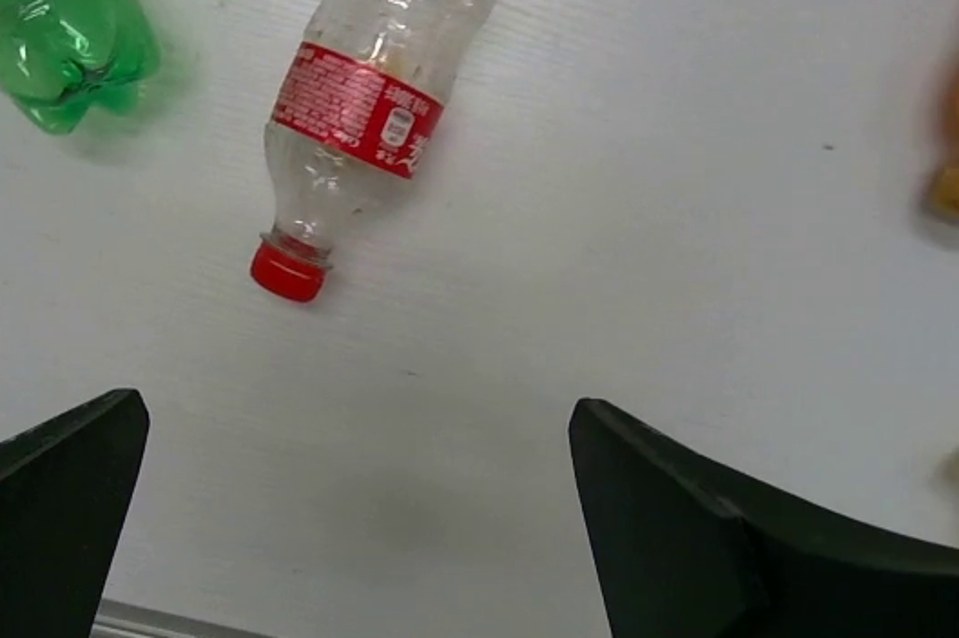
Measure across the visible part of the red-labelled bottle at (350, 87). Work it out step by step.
True span ≈ 5.6 cm
Edges: (293, 64), (436, 122)
Span in the image = √((436 − 293)² + (122 − 64)²) = 154 px
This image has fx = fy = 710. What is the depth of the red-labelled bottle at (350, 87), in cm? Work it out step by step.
Distance = focal length × true span / span in the image = 710 × 5.6 / 154 = 25.8 cm
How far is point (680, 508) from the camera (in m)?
0.094
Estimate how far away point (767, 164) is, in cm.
30.9
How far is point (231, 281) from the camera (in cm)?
32.9
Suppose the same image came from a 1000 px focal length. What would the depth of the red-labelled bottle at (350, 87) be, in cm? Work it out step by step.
Distance = focal length × true span / span in the image = 1000 × 5.6 / 154 = 36.4 cm
